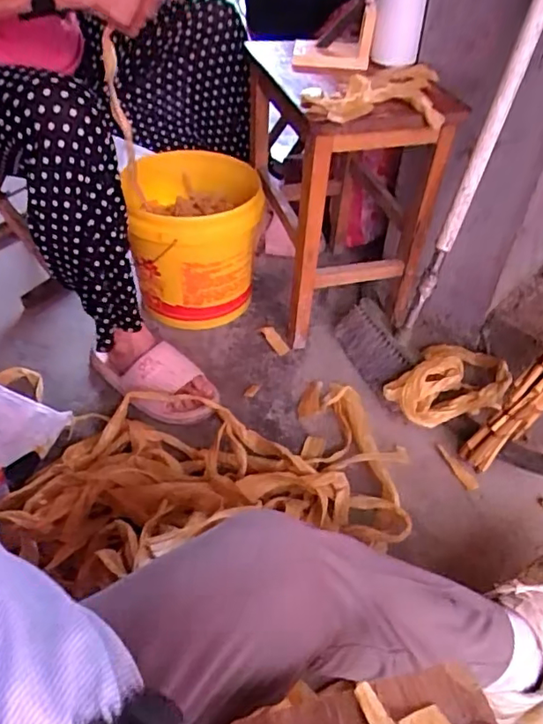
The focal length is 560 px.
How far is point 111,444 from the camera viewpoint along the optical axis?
819 mm

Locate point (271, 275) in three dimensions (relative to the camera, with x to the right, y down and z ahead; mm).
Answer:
(1, -190, 1234)

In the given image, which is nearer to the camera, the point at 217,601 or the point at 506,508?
the point at 217,601

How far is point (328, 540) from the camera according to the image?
0.422 m

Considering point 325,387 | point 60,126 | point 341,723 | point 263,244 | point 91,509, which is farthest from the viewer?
point 263,244

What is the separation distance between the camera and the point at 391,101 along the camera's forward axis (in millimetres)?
769

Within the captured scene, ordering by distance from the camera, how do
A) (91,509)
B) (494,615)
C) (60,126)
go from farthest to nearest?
1. (91,509)
2. (60,126)
3. (494,615)

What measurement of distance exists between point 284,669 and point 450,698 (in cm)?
10.7

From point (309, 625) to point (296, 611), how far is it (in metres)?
0.017

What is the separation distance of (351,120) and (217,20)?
1.232 feet

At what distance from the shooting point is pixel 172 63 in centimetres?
96.7

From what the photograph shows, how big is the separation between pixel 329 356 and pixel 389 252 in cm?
21.9

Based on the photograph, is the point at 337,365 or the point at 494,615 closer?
the point at 494,615

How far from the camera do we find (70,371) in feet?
3.209

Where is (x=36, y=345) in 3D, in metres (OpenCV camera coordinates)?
(-0.425, -0.029, 1.017)

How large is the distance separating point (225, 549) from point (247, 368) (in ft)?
2.060

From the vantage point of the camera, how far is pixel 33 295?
1057 millimetres

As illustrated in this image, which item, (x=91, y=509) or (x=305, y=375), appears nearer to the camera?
(x=91, y=509)

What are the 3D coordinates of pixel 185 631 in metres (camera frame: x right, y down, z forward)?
(-0.056, 0.176, 0.367)

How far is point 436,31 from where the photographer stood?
0.856 m

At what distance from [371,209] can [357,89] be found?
0.538 metres

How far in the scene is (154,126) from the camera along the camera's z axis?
1.052 meters

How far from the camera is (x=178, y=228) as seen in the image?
2.953 ft
